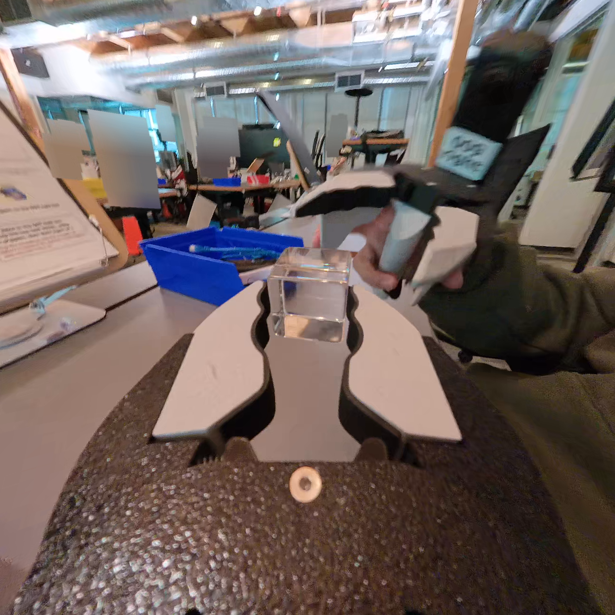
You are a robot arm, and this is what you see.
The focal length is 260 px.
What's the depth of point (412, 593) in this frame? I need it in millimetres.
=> 37 mm
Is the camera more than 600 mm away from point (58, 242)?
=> no
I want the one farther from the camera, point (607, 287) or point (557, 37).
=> point (557, 37)
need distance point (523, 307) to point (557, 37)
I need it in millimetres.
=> 5439 mm
